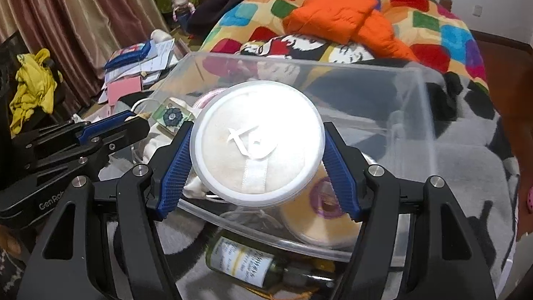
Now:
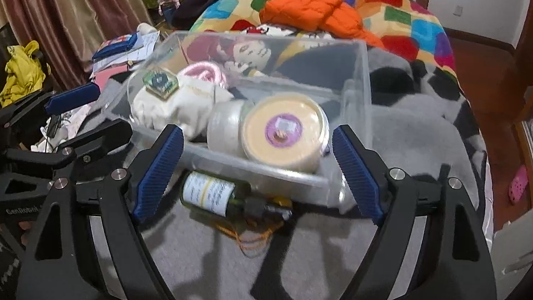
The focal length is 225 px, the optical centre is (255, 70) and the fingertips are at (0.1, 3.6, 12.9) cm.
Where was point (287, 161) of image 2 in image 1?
[336, 239]
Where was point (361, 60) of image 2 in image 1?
[418, 93]
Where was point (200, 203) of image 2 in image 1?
[231, 272]
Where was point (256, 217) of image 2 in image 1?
[296, 286]
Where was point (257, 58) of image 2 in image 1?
[284, 76]
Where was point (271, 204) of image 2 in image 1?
[314, 272]
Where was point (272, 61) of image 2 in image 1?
[301, 79]
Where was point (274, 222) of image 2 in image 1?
[315, 287]
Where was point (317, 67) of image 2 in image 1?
[357, 93]
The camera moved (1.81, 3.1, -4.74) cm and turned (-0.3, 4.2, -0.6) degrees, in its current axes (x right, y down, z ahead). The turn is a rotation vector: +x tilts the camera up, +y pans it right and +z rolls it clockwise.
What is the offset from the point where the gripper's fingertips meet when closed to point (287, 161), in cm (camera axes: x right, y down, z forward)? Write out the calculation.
Same point in image 1: (336, 239)
Lens distortion: too large to triangulate
Depth ≈ 14.6 cm
Right of the camera ≈ 2.2 cm
Down from the camera ≈ 6.4 cm
From the fingertips = (right, down, depth) - fingertips = (2.2, 6.4, 14.6) - (0.1, 3.6, 12.9) = (2.1, 2.8, 1.7) cm
Between the fingers? no
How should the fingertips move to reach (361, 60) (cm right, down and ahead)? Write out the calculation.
Same point in image 1: (418, 93)
Lens distortion: too large to triangulate
Depth ≈ 20.5 cm
Right of the camera ≈ 10.5 cm
Down from the camera ≈ -1.0 cm
From the fingertips = (right, down, depth) - fingertips = (10.5, -1.0, 20.5) - (0.1, 3.6, 12.9) = (10.4, -4.6, 7.6) cm
Between the fingers? no
